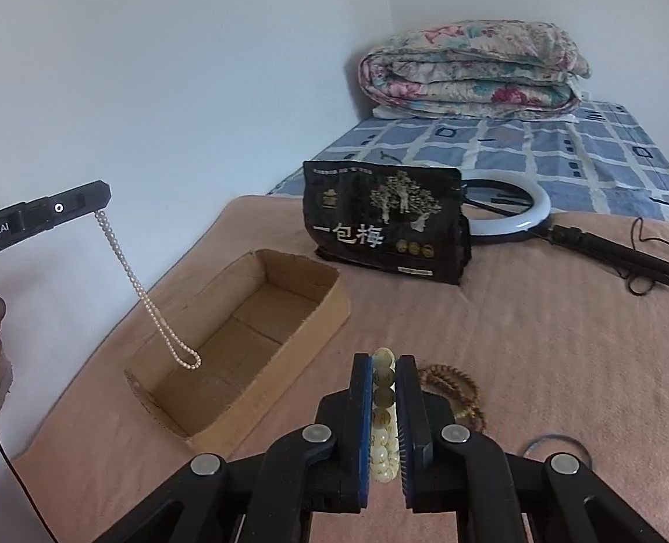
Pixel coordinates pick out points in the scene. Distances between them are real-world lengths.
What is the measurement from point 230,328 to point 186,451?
7.14 inches

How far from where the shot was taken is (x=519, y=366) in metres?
0.326

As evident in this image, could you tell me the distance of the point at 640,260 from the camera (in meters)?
0.352

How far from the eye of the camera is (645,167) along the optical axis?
60.4cm

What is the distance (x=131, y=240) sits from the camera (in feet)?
1.895

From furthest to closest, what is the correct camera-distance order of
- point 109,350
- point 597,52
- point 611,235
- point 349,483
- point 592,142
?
point 597,52, point 592,142, point 109,350, point 611,235, point 349,483

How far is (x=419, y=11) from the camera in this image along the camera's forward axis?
1.222 metres

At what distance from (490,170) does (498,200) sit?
0.113 metres

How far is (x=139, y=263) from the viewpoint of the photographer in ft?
1.957

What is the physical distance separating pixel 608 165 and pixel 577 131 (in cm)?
27.1

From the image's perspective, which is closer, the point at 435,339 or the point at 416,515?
the point at 416,515

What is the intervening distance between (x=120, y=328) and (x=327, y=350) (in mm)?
387

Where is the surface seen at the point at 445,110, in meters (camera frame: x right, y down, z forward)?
(0.348, -0.525, 1.040)

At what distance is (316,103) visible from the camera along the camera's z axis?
0.987 m

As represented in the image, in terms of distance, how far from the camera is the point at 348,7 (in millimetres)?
1014

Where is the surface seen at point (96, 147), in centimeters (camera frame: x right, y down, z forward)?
(-40.5, -20.3, 47.8)

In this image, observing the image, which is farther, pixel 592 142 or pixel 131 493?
pixel 592 142

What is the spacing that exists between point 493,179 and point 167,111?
64.1cm

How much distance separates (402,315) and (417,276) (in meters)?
0.074

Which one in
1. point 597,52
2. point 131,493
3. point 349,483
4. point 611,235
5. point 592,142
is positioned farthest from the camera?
point 597,52

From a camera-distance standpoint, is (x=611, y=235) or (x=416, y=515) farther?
(x=611, y=235)

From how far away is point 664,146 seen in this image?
1.012m

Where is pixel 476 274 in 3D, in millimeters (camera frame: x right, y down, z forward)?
(189, 4, 452)
